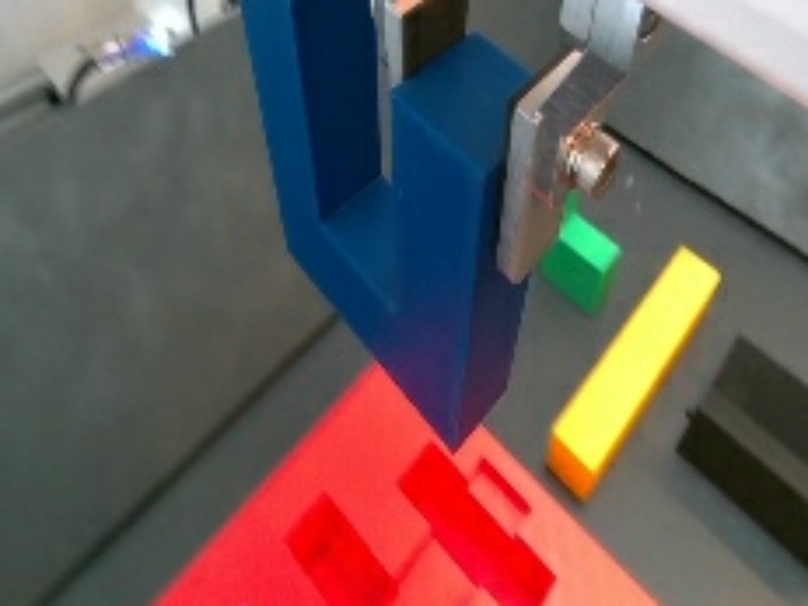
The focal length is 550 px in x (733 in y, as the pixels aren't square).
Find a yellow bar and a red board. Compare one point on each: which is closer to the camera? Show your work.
Yellow bar: pixel (606, 404), depth ≈ 40.9 cm
Red board: pixel (410, 593), depth ≈ 33.3 cm
Compare the depths: 33.3 < 40.9
Closer: red board
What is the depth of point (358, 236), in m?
0.207
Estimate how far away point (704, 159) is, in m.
0.578
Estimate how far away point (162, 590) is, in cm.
37.6
